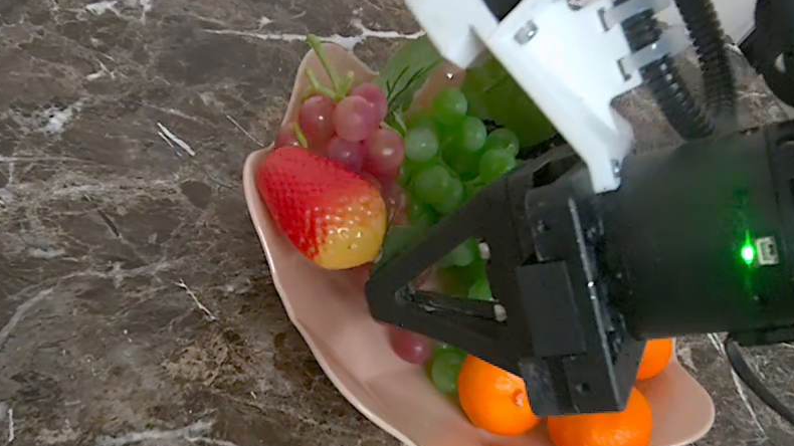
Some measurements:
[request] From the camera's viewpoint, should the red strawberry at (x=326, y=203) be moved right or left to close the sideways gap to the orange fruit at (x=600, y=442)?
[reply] right
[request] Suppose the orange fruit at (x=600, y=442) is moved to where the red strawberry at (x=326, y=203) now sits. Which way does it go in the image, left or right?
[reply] left
